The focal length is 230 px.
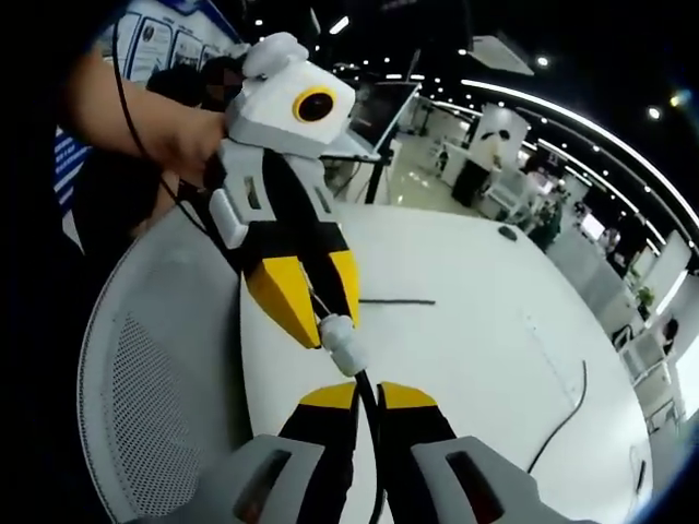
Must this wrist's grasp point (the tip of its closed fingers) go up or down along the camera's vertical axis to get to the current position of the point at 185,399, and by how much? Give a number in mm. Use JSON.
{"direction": "down", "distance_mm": 74}

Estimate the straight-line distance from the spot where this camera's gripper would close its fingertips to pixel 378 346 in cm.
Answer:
20.9

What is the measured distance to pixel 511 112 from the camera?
3670 mm

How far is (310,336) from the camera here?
0.362 ft

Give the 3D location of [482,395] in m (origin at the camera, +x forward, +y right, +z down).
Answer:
(0.290, 0.195, 0.198)

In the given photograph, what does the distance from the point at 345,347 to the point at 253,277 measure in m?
0.059

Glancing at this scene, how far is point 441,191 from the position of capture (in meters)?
3.571

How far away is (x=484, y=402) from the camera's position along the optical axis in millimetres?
281

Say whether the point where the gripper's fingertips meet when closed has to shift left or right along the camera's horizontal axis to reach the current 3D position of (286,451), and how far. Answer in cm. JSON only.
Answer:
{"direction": "left", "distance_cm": 2.4}

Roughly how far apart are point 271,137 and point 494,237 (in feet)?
2.836

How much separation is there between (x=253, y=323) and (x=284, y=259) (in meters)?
0.234

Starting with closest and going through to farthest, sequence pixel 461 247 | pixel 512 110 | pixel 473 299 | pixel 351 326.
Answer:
1. pixel 351 326
2. pixel 473 299
3. pixel 461 247
4. pixel 512 110

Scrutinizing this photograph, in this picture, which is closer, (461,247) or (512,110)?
(461,247)

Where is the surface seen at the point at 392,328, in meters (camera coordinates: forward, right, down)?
(0.358, 0.053, 0.091)

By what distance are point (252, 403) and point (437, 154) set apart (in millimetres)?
4874

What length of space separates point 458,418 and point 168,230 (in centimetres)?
45.3

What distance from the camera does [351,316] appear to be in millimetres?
128

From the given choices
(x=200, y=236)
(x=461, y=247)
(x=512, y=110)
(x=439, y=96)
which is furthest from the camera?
(x=439, y=96)

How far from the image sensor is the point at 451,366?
32.5cm

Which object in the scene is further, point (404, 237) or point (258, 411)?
point (404, 237)

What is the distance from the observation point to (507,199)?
7.864ft

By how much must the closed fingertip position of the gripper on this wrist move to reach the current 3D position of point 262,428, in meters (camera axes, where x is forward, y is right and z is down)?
(0.075, -0.114, 0.117)

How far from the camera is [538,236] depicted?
6.171ft

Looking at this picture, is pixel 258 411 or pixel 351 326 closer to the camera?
pixel 351 326

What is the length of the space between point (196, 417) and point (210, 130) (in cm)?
27.0

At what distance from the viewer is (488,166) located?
9.296 feet

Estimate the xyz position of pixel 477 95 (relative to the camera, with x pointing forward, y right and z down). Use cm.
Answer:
(392.2, 293.7, -436.1)
